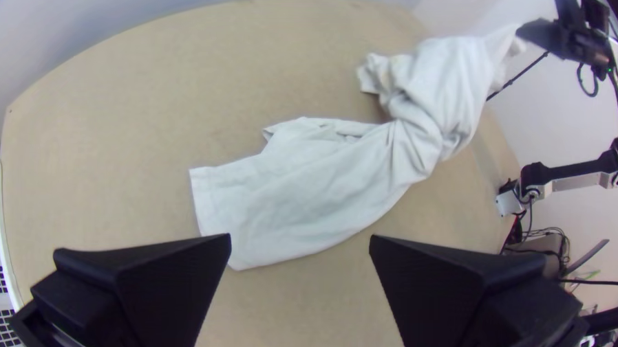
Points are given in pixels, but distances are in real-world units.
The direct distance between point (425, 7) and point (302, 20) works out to 917 millimeters.
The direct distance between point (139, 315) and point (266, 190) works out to 226 millimeters.
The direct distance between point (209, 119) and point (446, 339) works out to 313 millimeters.
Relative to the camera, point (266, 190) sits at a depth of 264 millimeters.
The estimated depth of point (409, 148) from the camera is 277 millimeters.
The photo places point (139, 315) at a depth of 39 millimeters.
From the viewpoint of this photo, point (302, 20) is 423 millimeters away.
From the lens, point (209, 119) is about 284 millimeters away.
